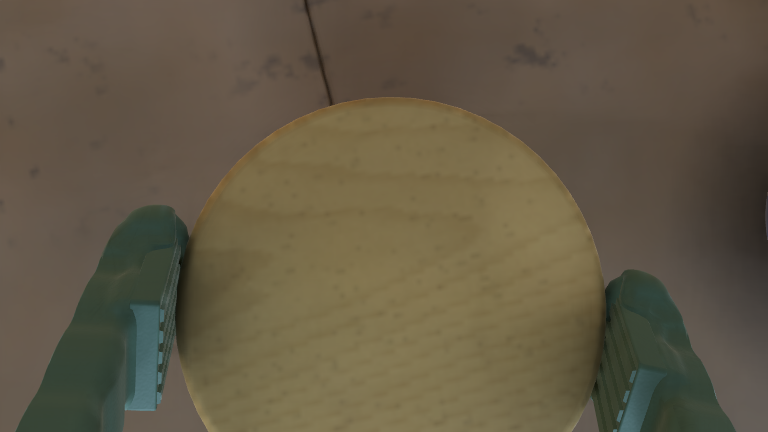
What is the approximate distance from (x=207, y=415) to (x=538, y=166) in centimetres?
9.4

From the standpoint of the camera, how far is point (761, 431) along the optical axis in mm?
367

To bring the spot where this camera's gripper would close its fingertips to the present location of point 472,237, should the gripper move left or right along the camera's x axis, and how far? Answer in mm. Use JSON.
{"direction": "right", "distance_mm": 18}

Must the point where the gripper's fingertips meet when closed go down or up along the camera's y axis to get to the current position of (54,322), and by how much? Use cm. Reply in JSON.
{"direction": "down", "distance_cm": 3.1}

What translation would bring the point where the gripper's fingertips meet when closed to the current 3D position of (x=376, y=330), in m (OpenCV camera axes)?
(-0.004, 0.005, -0.013)

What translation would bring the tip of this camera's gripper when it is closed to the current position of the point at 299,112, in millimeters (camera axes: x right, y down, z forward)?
(-45, -73, 187)

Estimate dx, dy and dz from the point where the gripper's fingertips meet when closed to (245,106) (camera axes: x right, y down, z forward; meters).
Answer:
(-0.072, -0.076, 0.186)

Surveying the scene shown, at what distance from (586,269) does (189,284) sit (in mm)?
91

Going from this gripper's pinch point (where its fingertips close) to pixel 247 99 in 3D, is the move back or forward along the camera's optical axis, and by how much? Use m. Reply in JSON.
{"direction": "forward", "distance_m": 0.186}

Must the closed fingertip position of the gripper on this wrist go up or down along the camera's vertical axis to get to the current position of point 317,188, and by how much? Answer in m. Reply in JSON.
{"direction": "up", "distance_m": 0.027}

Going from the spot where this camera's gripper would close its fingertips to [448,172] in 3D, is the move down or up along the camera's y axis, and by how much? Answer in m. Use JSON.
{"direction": "up", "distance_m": 0.031}

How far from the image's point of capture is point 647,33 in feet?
1.235

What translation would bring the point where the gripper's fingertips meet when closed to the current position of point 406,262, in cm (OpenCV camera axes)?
(0.3, -1.0, -1.2)

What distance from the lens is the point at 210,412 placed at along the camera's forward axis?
159 millimetres

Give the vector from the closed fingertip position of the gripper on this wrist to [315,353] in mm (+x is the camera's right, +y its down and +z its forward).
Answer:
(-18, 10, -14)

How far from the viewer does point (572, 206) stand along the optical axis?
16.7cm

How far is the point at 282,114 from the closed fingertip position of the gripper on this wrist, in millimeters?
207

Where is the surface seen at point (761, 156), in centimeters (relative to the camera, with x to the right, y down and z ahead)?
(19.9, -3.1, 37.6)

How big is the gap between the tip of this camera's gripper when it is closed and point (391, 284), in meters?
0.013

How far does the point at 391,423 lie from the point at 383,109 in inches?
2.82
